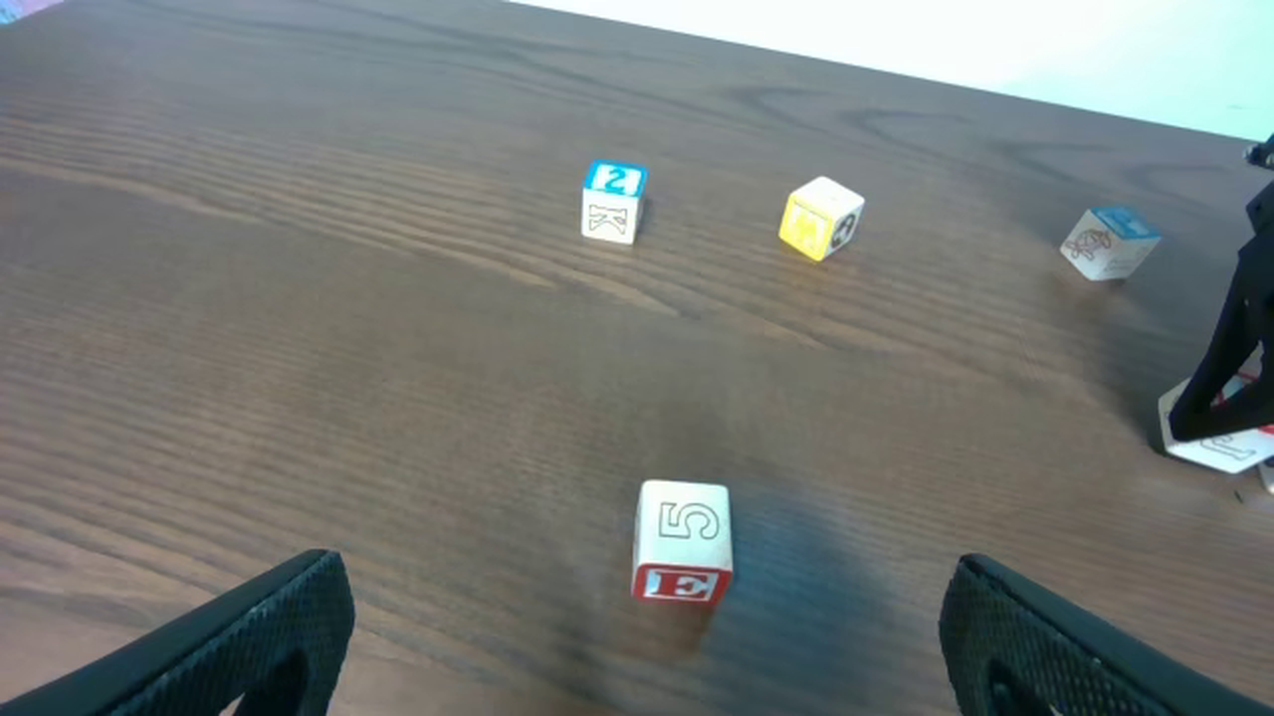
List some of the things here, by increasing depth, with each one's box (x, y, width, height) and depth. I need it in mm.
1. white and red block: [631, 479, 104, 126]; 205 mm
2. white and blue block: [581, 159, 68, 86]; 328 mm
3. yellow and white block: [778, 177, 86, 84]; 339 mm
4. white and blue block: [1061, 207, 100, 73]; 355 mm

